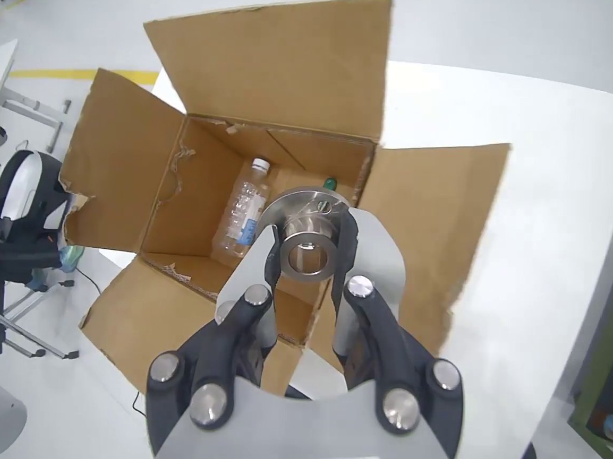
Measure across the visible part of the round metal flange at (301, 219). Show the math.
Real span: about 4.6 cm
Opposite edges: (288, 276), (310, 186)
Span in the image = sqrt((310 - 288)^2 + (276 - 186)^2) = 93 px
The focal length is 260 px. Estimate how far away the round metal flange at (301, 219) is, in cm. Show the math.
Distance from the camera = focal length * real span / span in the image = 260 * 4.6 / 93 = 12.9 cm
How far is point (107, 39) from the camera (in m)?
1.983
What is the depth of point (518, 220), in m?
0.342
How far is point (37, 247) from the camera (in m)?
1.486
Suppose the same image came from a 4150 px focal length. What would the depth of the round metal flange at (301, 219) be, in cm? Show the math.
Distance from the camera = focal length * real span / span in the image = 4150 * 4.6 / 93 = 205.3 cm
